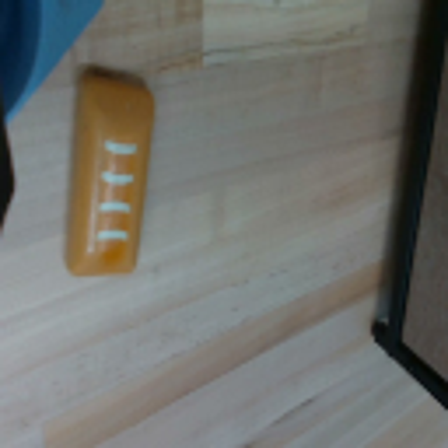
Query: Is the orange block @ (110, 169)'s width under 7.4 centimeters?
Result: Yes.
